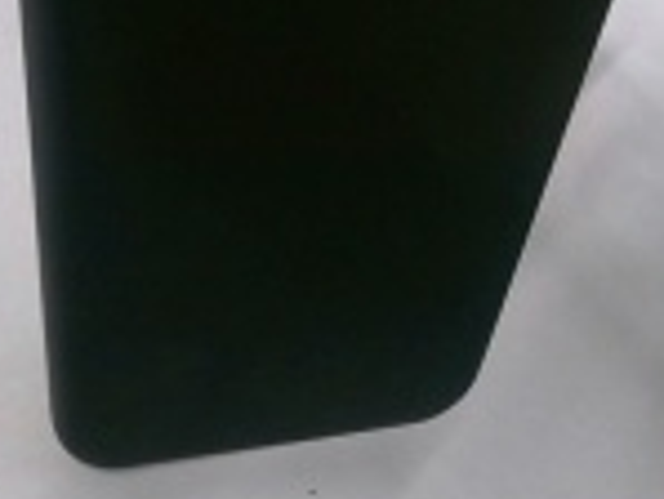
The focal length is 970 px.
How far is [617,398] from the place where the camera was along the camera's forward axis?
0.273 meters

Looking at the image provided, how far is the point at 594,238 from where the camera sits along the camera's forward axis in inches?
11.98

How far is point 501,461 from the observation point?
242 millimetres

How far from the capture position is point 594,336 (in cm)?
28.2

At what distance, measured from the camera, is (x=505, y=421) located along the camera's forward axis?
249 mm

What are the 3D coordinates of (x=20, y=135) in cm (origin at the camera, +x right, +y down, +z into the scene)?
(-7.2, -2.6, 22.0)

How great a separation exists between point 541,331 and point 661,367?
4.3 cm

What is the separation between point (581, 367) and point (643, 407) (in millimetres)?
22

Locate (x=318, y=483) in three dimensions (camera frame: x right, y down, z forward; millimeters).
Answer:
(-3, 52, 213)

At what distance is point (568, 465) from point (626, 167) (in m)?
0.119

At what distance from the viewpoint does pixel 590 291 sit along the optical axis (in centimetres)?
29.0

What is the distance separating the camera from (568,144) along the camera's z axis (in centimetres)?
32.1

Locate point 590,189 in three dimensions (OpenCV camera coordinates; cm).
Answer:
(8.0, -1.8, 31.5)

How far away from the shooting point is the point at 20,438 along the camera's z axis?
18.4cm

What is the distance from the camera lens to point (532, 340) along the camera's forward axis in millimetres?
269
